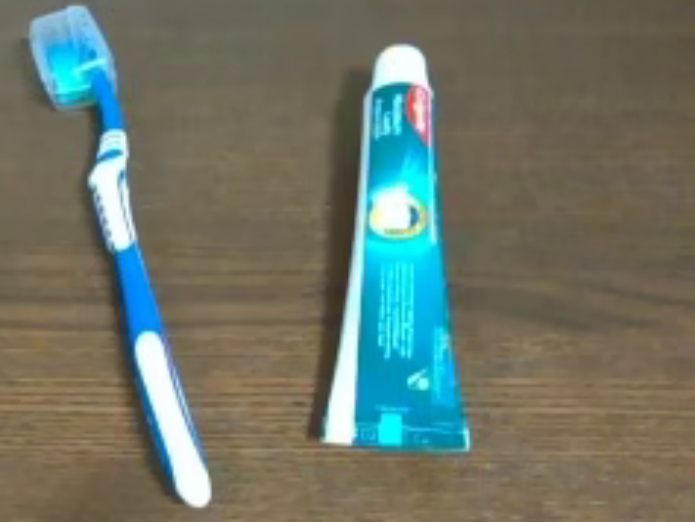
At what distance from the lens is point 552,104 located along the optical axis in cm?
35.8

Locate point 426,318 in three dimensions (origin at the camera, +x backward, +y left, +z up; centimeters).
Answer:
(-26.4, -1.9, -1.5)

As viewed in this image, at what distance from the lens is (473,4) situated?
394 millimetres

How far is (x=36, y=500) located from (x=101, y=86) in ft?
0.495

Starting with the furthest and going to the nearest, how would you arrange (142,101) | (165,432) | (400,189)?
(142,101)
(400,189)
(165,432)

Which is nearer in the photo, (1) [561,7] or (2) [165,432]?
(2) [165,432]

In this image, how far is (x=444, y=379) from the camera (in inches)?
10.10

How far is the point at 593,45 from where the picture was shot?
0.384m

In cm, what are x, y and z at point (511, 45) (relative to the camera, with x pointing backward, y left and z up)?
(-37.8, -5.6, 7.7)

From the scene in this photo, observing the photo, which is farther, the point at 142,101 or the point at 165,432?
the point at 142,101

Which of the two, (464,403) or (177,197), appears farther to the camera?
(177,197)

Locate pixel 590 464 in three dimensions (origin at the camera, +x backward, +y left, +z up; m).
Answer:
(-0.259, -0.059, -0.052)

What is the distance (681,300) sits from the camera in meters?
0.303

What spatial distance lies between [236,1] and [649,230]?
0.171m

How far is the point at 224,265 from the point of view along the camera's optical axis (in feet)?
0.938

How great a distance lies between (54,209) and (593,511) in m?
0.174

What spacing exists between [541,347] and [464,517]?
0.061 m

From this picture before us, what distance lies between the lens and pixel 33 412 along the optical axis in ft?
0.789

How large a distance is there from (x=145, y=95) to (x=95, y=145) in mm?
31

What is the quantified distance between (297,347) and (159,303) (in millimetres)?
41

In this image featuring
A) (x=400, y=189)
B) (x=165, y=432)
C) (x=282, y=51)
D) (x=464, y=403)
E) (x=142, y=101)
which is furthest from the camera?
(x=282, y=51)

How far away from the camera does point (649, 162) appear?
34.3 cm

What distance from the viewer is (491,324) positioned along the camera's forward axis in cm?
28.6
